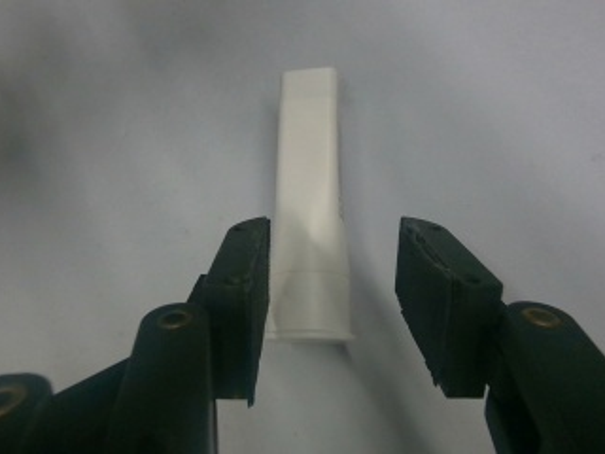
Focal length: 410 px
How far into the scene is the tube located at 309,216, counting from the camera?
10.1 centimetres.
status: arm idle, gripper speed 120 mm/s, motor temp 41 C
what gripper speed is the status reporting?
The status reports a gripper speed of 120 mm/s.
How far does the camera sit from the point at 284,367?
13.2 centimetres.
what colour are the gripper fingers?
The gripper fingers are black or very dark.
distance from camera to the point at 443,409?
12.1 centimetres.
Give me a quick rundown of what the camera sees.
A long, narrow object lies on a plain, pale surface, pointing away from the camera. Two gripper fingers reach in from the bottom corners, one on each side of its near end. The image is a bit soft and nothing else is lying on the surface.
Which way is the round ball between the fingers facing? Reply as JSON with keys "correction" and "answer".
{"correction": "the object is long and narrow, not a round ball", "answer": "its long axis points away from the camera"}
